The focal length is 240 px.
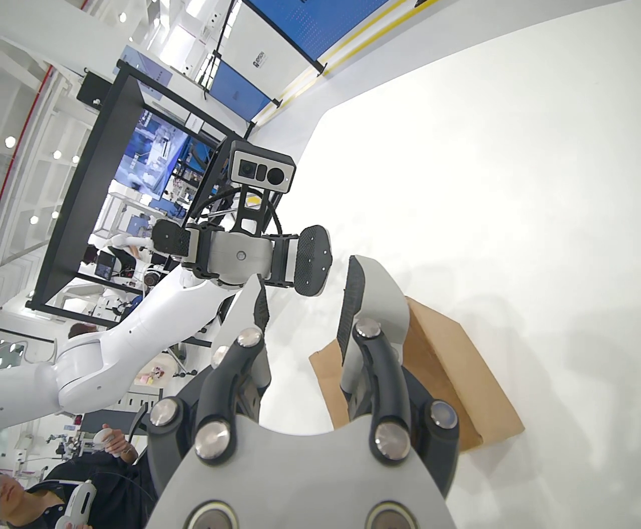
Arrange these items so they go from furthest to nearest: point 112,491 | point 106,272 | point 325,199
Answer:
point 106,272 → point 112,491 → point 325,199

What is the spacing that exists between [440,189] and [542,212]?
0.094 meters

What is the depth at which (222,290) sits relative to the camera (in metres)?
0.355

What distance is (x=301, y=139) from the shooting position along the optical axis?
180.7 cm

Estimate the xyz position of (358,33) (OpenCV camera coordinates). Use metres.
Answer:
(0.278, -1.561, 1.609)

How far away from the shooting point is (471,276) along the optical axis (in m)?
0.203

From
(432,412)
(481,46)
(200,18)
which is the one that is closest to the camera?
(432,412)

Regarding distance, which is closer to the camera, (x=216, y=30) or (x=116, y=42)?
(x=116, y=42)

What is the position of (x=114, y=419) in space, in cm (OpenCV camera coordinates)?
(-162.6, 128.0, 182.8)

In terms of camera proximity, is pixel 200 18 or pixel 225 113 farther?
pixel 200 18

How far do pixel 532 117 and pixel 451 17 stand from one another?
1298mm

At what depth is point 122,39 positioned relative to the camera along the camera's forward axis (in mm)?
2399

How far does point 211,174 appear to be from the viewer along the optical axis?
75.3 centimetres

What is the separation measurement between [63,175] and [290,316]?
5.636 m

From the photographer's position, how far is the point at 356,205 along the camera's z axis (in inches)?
13.84

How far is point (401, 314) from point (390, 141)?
1.052 ft

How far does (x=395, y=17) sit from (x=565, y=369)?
188.1 centimetres

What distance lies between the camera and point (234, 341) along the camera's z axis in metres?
0.078

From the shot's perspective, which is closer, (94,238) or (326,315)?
(326,315)

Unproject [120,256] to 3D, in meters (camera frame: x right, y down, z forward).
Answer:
(-1.426, -0.011, 1.703)

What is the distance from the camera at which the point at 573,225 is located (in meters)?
0.159

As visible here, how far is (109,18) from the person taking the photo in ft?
11.090

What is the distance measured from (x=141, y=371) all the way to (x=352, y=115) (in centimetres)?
211.6
